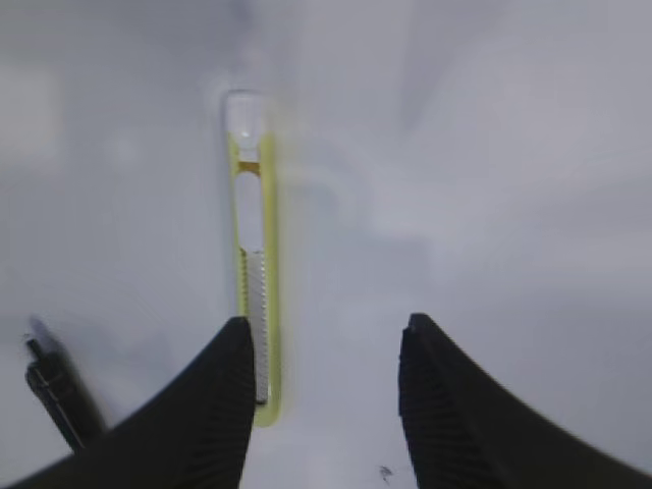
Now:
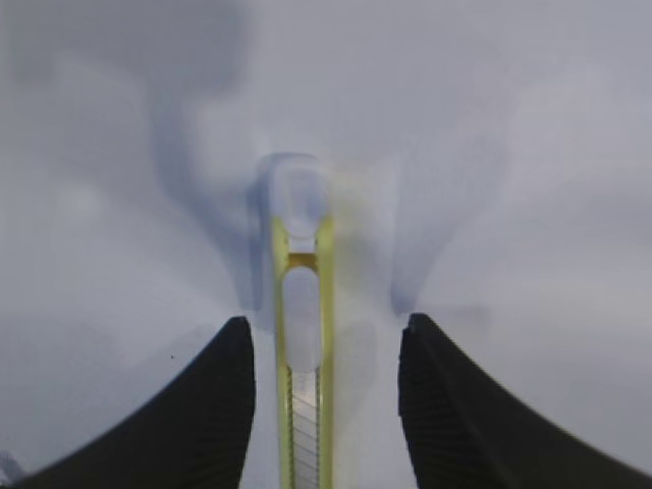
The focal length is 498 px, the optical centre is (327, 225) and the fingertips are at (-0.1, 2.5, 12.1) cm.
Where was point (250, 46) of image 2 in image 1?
out of view
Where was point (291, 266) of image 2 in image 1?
[241, 171]
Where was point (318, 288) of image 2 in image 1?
[260, 188]
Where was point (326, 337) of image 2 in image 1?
[270, 230]
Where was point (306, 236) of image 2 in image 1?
[251, 148]
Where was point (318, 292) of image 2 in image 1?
[260, 192]
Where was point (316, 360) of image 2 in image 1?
[261, 244]
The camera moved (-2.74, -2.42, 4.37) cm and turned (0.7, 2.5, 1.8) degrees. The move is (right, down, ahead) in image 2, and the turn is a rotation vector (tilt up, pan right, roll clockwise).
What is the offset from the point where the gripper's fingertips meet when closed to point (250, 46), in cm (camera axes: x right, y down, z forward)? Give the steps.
In image 1: out of view, so can't triangulate
Depth by eye ≈ 11.6 cm
Right of the camera = (x − centre x) × depth / focal length = (250 − 327) × 11.6 / 498 = -1.8 cm
Down from the camera = (y − centre y) × depth / focal length = (46 − 225) × 11.6 / 498 = -4.2 cm
From the fingertips = (right, down, depth) − fingertips = (-1.8, -4.2, 11.6) − (-0.1, 2.5, 12.1) = (-1.7, -6.7, -0.5) cm
Is that point where the fingertips would close? no
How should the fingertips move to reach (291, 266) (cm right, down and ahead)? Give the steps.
In image 1: (241, 171)
Lens distortion: small
Corrected for the turn = (241, 171) rotated by (-0.7, -2.5, -1.8) degrees = (217, 180)
Shift in y = 180 − 266 = -86 px
Pixels from centre = 180 − 225 = -45 px
Depth = (focal length × move down − pixels from centre × move ahead) / shift = (498 × (-2.42) − (-45) × 4.37) / (-86) = (-1205.16 − (-196.65)) / (-86) = -1008.51 / (-86) = 11.7 cm
Right of the camera = (x − centre x) × depth / focal length = (291 − 327) × 11.7 / 498 = -0.8 cm
Down from the camera = (y − centre y) × depth / focal length = (266 − 225) × 11.7 / 498 = 1.0 cm
From the fingertips = (right, down, depth) − fingertips = (-0.8, 1.0, 11.7) − (-0.1, 2.5, 12.1) = (-0.7, -1.5, -0.4) cm
Is that point where the fingertips would close? maybe
